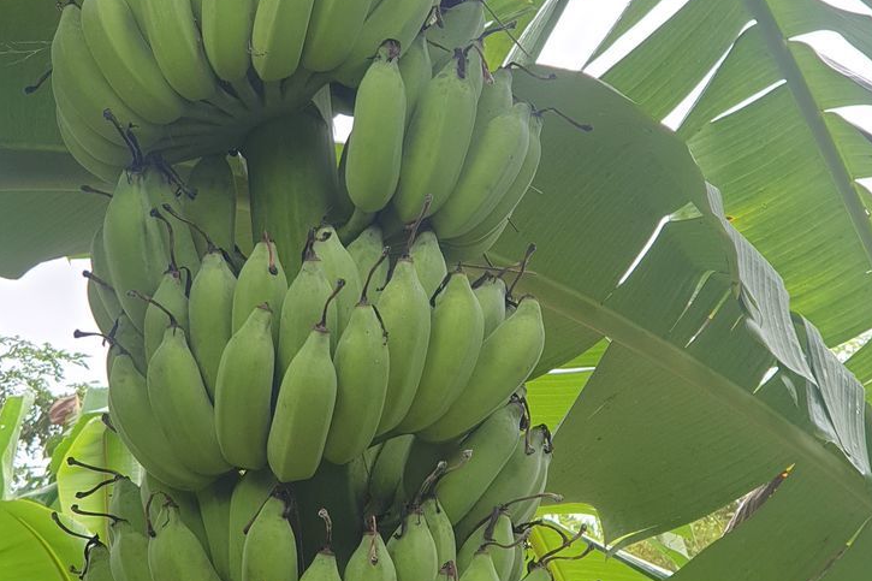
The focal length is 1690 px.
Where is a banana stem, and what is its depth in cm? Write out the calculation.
Pixel: (291, 181)
Endpoints: (290, 280), (296, 113)
Size in pixels = √((296 - 290)² + (280 - 113)²) = 167 px
Actual size ≈ 12.0 cm
Depth = focal length × actual size / size in pixels = 1690 × 12.0 / 167 = 121.4 cm
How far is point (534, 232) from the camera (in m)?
1.657
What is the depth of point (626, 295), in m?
1.691
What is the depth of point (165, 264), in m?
1.215
